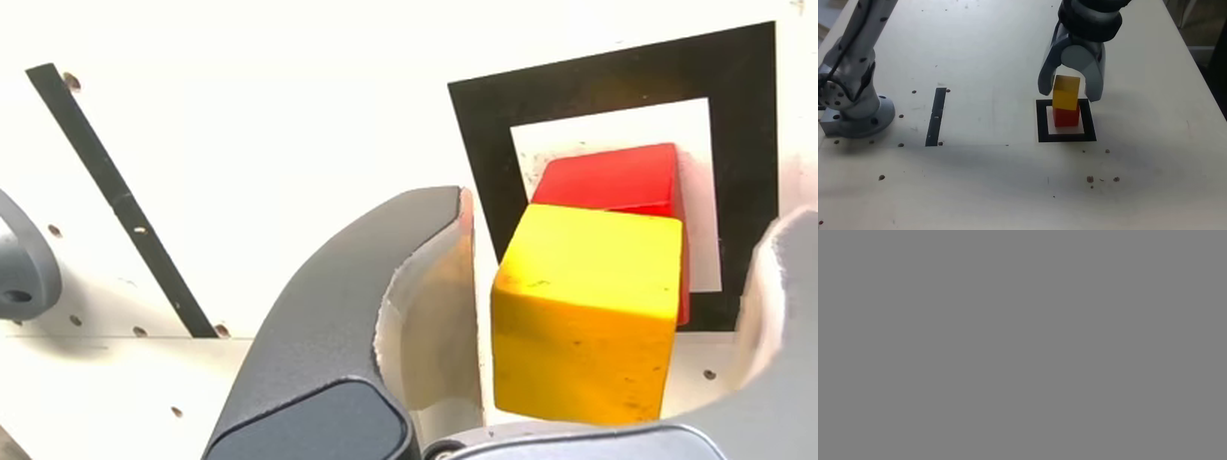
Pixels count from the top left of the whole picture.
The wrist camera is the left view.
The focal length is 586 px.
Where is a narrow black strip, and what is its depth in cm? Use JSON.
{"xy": [120, 202], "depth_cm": 27.8}
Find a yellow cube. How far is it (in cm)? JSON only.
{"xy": [588, 313], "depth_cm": 12.5}
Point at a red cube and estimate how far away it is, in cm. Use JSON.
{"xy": [614, 176], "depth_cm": 17.3}
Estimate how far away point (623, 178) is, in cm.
17.0
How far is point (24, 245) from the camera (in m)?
0.307
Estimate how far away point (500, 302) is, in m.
0.133
